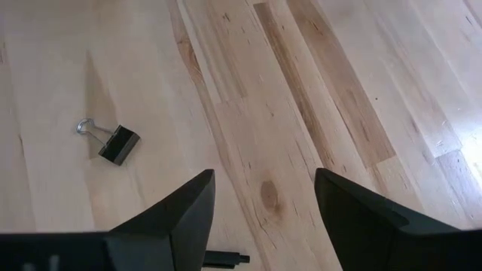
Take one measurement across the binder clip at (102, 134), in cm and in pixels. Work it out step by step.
Physical size ~ 5.8 cm
Opposite edges: (79, 121), (130, 151)
Size in pixels = sqrt((130 - 79)**2 + (151 - 121)**2) = 59 px
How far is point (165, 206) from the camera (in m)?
0.07
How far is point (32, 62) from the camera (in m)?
0.24
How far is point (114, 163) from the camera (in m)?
0.22
